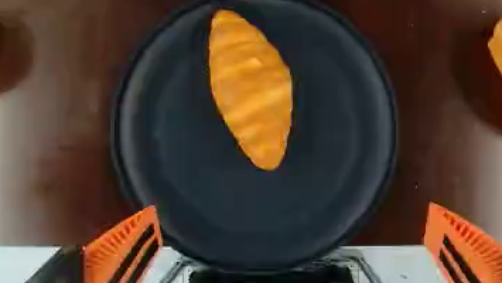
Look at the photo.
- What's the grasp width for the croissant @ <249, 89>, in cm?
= 7
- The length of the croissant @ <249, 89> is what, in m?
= 0.13
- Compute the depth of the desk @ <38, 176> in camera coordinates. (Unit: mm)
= 314
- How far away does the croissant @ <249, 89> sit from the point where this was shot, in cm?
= 28
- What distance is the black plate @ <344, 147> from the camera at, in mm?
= 322
